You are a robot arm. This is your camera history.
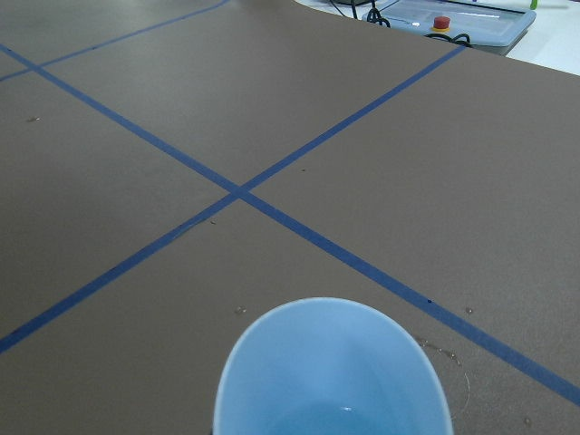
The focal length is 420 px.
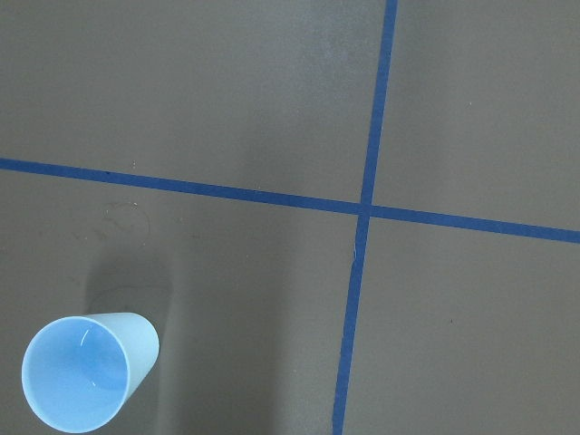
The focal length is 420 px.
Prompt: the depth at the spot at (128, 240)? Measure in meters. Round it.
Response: I'd say 0.37 m.

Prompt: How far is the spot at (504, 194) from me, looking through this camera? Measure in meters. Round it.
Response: 0.36 m, roughly.

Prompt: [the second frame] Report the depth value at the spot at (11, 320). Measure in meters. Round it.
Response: 0.38 m.

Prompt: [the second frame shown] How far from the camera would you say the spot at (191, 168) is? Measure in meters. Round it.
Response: It's 0.37 m away.

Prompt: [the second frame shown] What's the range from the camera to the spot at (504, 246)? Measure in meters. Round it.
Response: Approximately 0.36 m.

